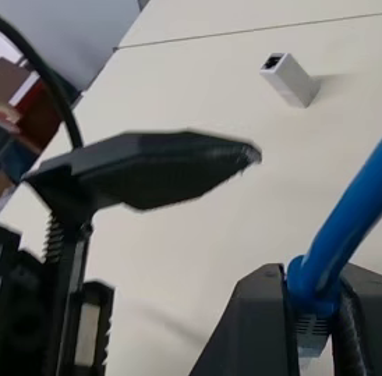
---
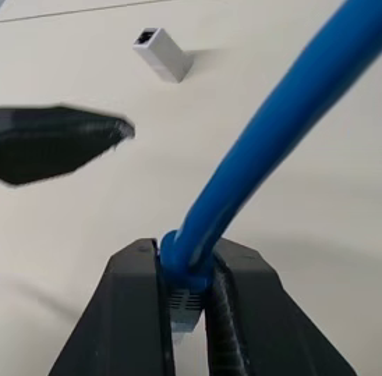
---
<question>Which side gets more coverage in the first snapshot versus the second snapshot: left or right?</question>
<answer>left</answer>
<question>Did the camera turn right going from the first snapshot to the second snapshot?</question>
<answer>yes</answer>
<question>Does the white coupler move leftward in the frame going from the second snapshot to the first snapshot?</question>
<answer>no</answer>
